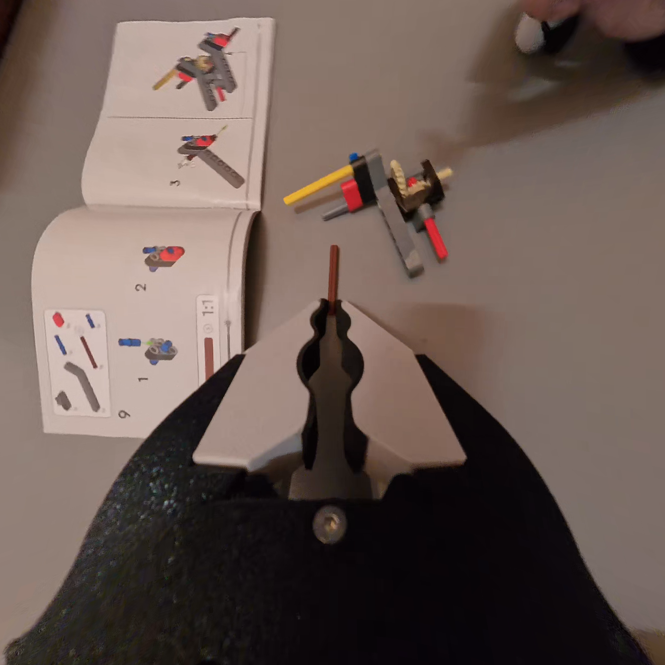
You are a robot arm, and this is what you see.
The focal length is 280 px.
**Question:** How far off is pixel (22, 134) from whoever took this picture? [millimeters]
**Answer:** 175 millimeters.

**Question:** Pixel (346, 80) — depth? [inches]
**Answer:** Close to 7.0 inches.

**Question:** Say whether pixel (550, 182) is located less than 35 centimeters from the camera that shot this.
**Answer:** Yep.

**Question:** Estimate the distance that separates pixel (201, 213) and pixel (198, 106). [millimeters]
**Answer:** Straight line: 80 millimeters.

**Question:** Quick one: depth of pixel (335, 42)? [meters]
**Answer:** That's 0.182 meters.

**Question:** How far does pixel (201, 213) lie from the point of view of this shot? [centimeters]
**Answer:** About 15.4 centimeters from the camera.

